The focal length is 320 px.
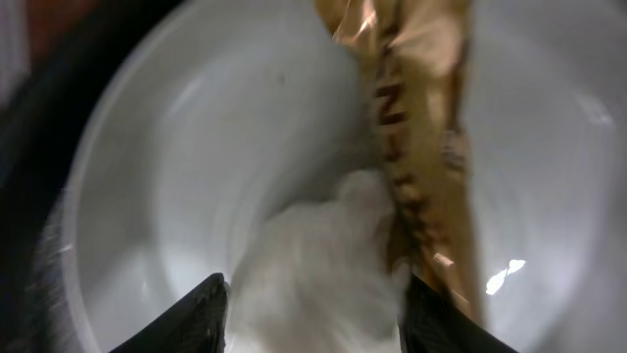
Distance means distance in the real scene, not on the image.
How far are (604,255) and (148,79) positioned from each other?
16.3cm

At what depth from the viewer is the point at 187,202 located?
0.11 m

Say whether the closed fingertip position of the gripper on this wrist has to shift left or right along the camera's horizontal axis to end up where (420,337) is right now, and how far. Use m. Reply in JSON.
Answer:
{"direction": "right", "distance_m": 0.026}

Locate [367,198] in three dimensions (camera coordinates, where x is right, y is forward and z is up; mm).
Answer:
(15, 92, -6)

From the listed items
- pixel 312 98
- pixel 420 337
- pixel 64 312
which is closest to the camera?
pixel 420 337

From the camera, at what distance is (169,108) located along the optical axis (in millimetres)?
96

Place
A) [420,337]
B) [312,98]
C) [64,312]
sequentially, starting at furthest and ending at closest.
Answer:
[64,312], [312,98], [420,337]

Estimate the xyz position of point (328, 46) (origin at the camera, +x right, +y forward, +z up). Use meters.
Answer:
(0.004, 0.091, 0.037)

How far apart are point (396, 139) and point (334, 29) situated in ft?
0.10

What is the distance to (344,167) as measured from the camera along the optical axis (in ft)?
0.33

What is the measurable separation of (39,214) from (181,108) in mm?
63

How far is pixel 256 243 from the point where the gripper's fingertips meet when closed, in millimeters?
27

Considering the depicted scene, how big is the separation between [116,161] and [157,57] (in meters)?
0.04

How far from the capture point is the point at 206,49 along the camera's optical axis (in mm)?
90

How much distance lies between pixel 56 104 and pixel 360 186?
0.09 meters

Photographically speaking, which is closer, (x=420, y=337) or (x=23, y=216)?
(x=420, y=337)

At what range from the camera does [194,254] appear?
4.55 inches

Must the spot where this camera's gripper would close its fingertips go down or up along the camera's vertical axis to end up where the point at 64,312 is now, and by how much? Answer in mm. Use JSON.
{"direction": "down", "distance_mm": 18}

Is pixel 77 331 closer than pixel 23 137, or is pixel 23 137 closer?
pixel 23 137

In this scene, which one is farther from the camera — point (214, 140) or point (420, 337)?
point (214, 140)

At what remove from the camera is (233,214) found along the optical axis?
0.11 metres

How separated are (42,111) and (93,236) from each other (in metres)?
0.04

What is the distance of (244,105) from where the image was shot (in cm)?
10.2

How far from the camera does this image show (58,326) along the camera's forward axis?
123mm

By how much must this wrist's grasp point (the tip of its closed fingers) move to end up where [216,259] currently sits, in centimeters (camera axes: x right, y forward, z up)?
(-3.5, 2.1, 0.4)

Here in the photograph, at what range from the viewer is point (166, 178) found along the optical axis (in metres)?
0.11

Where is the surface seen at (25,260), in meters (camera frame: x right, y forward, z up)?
(-0.103, 0.112, -0.030)
